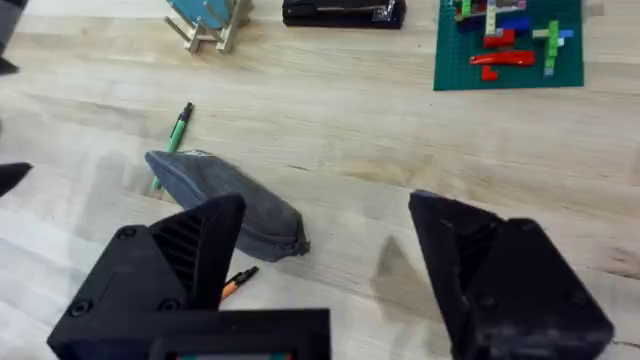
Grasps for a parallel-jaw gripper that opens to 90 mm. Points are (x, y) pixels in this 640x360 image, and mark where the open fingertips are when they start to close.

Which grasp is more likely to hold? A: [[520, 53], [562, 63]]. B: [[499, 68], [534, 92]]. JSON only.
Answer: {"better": "A", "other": "misses"}

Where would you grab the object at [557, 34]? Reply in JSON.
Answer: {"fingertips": [[514, 47], [581, 53]]}

